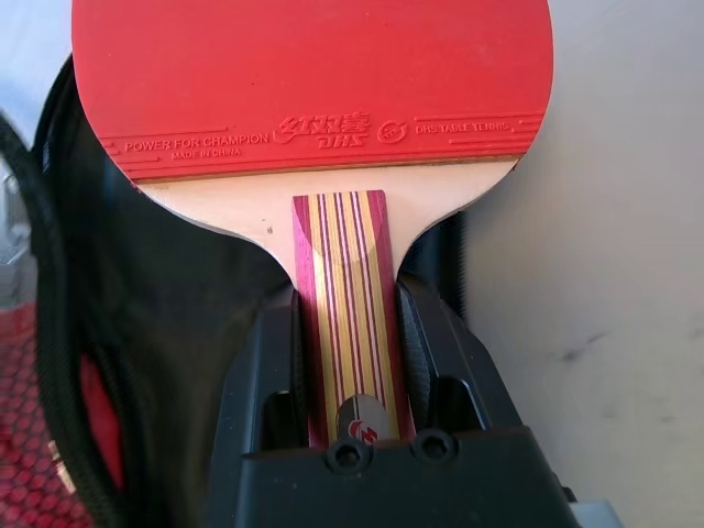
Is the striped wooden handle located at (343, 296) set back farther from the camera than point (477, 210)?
no
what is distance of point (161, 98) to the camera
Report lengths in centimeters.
10.8 centimeters
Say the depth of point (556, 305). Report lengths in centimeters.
16.5 centimeters
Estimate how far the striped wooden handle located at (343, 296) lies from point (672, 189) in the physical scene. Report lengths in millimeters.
151 millimeters
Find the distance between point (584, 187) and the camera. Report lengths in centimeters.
17.3 centimeters
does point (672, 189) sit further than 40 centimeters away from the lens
no
